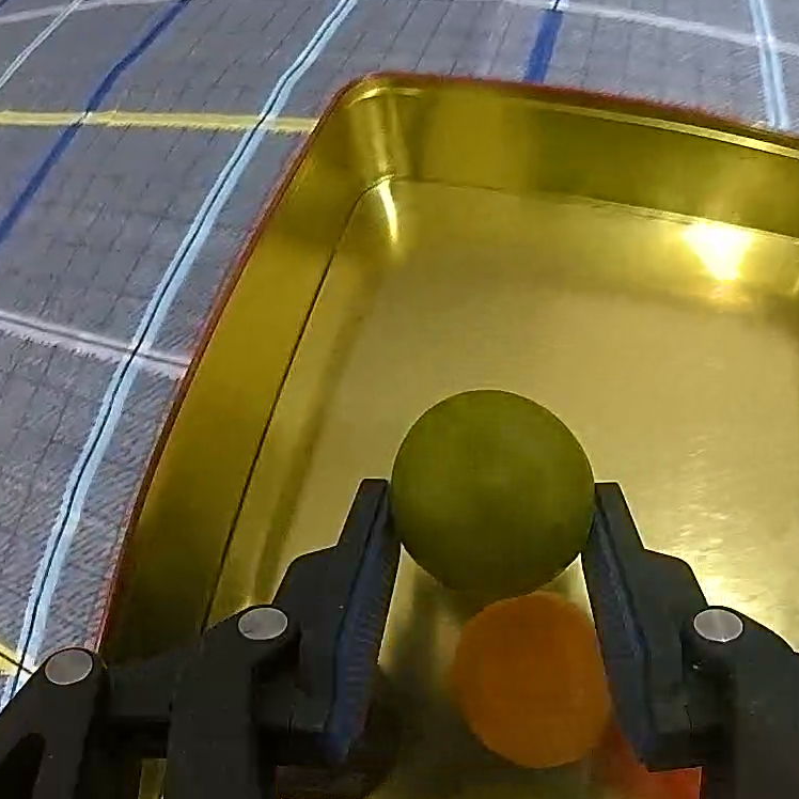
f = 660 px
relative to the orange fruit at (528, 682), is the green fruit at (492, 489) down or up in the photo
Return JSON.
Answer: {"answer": "up"}
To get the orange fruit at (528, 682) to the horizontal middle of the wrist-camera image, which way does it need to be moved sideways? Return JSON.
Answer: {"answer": "left"}
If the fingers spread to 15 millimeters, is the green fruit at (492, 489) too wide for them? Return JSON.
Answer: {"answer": true}
